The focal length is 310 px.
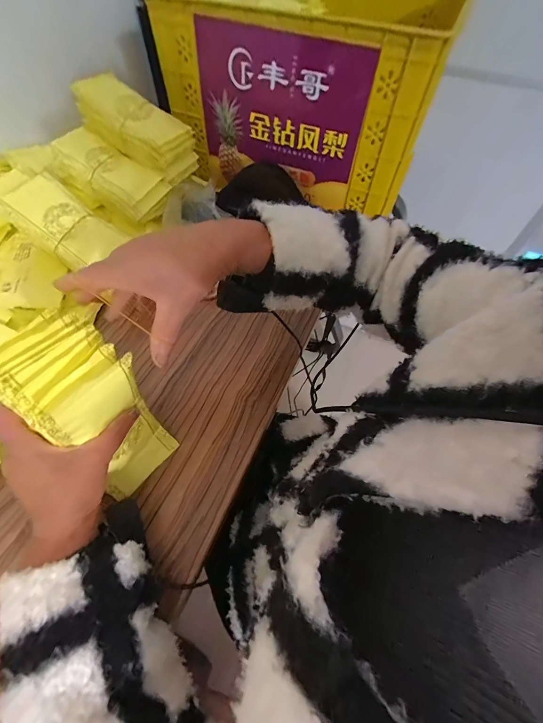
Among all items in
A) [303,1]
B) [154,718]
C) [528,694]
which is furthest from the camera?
[303,1]

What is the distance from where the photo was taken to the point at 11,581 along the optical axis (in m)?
0.228

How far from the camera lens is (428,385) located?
0.736 ft

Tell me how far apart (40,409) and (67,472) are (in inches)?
2.74

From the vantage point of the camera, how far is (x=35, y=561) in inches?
9.29

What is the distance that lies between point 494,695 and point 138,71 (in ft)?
4.001

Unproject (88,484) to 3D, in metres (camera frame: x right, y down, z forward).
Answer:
(-0.161, 0.108, 0.272)

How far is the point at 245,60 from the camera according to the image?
47.0 centimetres

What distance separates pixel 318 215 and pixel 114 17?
35.78 inches

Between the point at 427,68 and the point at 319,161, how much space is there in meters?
0.184

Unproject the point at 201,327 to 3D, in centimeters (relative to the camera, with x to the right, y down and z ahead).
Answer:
(-10.0, -4.8, 44.6)

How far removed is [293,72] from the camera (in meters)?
0.454

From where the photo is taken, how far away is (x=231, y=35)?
17.92 inches

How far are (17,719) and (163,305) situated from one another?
0.965 ft

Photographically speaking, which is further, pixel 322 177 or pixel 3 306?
pixel 322 177

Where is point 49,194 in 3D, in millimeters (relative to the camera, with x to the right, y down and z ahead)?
(-322, -243, 451)

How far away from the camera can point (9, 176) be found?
526mm

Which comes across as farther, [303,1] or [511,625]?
[303,1]

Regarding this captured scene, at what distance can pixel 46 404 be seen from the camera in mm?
235

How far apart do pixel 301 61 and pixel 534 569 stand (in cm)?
61.3

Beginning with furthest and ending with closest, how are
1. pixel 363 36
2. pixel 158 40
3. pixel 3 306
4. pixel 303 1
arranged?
pixel 303 1
pixel 158 40
pixel 3 306
pixel 363 36

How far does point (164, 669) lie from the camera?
24.3 centimetres
